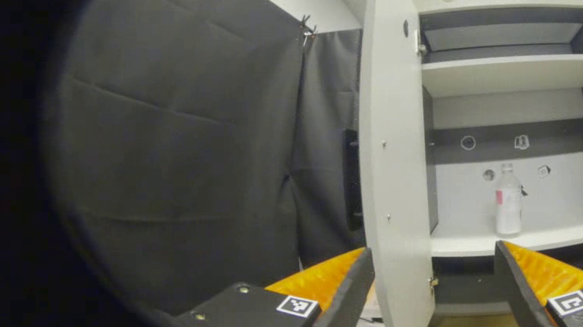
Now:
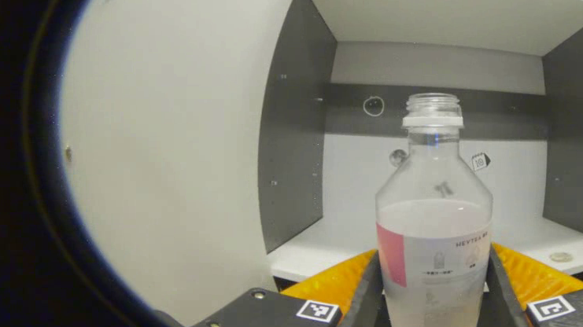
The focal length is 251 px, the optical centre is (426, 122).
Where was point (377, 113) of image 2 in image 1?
[471, 147]
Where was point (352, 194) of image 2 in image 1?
[462, 202]
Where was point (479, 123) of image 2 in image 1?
[541, 145]
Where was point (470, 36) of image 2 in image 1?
[527, 86]
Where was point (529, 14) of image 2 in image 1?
[565, 71]
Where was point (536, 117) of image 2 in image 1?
[581, 135]
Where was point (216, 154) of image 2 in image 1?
[414, 193]
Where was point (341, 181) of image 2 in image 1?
[454, 194]
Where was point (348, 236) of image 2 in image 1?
[464, 229]
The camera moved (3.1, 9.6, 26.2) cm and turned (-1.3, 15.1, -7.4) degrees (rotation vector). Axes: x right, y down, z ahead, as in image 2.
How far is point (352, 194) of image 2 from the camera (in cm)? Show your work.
Same point in image 1: (462, 202)
Lens distortion: too large to triangulate
Depth by eye ≈ 48.7 cm
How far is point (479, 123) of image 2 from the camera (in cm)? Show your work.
Same point in image 1: (541, 145)
Lens distortion: too large to triangulate
Depth by eye ≈ 53.6 cm
